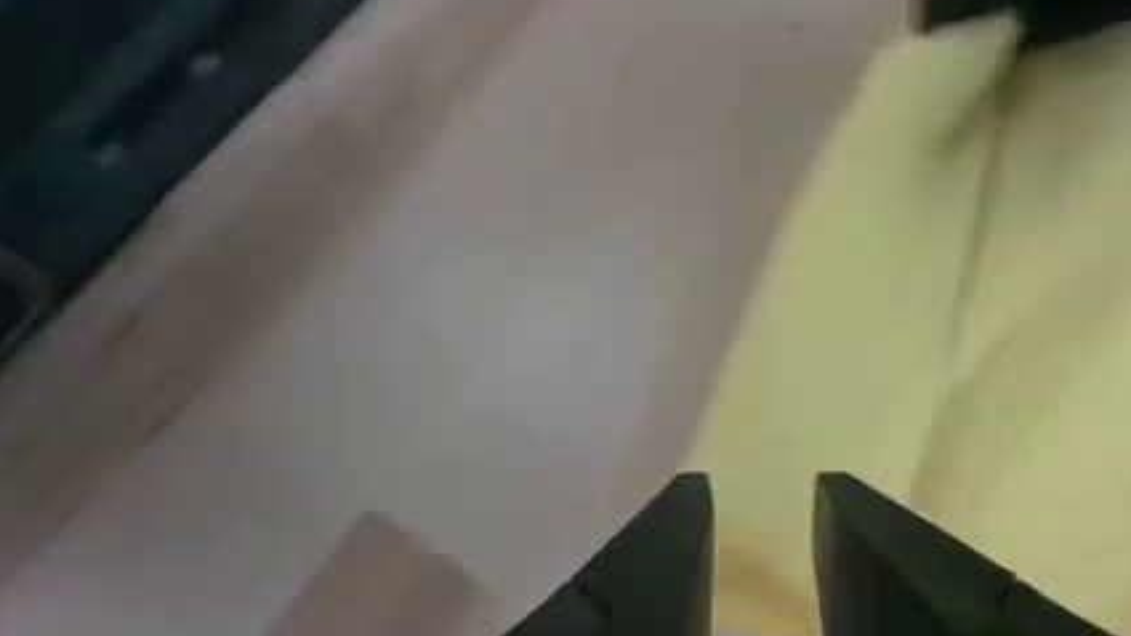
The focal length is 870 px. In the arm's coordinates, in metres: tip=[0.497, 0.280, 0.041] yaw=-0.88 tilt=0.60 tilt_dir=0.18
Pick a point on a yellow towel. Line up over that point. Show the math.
Yellow towel: at (1009, 339)
Where the gripper would land: (652, 497)
Offset right in the picture ≈ 0.076 m
Offset up in the picture ≈ 0.032 m
Picture right, in the arm's axes = (cos(yaw), sin(yaw)) = (cos(-0.88), sin(-0.88)) = (0.637, -0.771)
Picture up, in the arm's axes = (-sin(yaw), cos(yaw)) = (0.771, 0.637)
Move = offset right · picture right + offset up · picture up = 0.076 · (0.637, -0.771) + 0.032 · (0.771, 0.637) = (0.073, -0.038) m
Goal = tip + move = (0.497, 0.280) + (0.073, -0.038) = (0.570, 0.242) m
Length of the move = √(0.073² + (-0.038)²) = 0.082 m
Lined up to begin with (within 0.02 m)? 0.082 ≥ 0.02, so no
